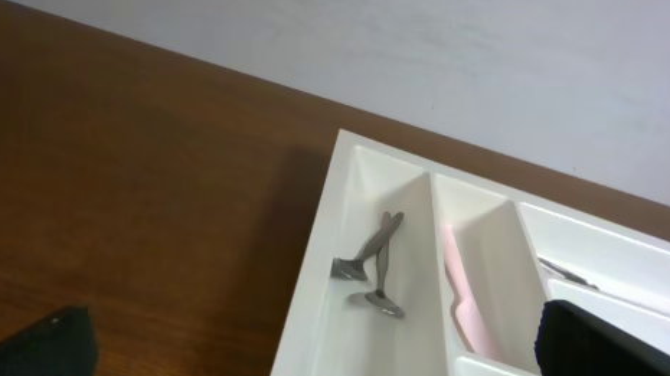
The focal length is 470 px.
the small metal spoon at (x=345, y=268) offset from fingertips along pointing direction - 21.3cm.
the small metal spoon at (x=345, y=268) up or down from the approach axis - Down.
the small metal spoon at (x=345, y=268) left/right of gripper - Right.
